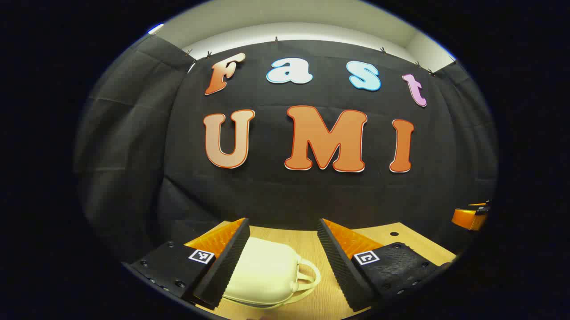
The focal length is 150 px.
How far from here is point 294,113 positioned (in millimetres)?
567

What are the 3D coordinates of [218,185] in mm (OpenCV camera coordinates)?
(-330, 141, 640)

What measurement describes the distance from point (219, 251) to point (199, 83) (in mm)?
923

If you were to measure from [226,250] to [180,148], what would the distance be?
76.1cm

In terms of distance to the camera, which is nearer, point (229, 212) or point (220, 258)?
point (220, 258)

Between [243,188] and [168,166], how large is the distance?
0.483 metres

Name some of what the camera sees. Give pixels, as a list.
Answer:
- small cream suitcase (263, 275)
- wooden table (321, 249)

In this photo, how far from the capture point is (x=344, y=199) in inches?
23.47

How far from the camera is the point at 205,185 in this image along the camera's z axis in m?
0.637

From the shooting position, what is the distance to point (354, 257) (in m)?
0.065

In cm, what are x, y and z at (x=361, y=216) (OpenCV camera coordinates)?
(38.4, 32.4, 59.1)

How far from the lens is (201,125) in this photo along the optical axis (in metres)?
0.616

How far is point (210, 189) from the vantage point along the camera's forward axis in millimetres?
641

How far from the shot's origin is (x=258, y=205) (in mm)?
645

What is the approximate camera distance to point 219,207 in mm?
649

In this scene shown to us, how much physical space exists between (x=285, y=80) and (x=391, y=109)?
1.749 ft

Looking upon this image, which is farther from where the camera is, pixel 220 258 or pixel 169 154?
pixel 169 154
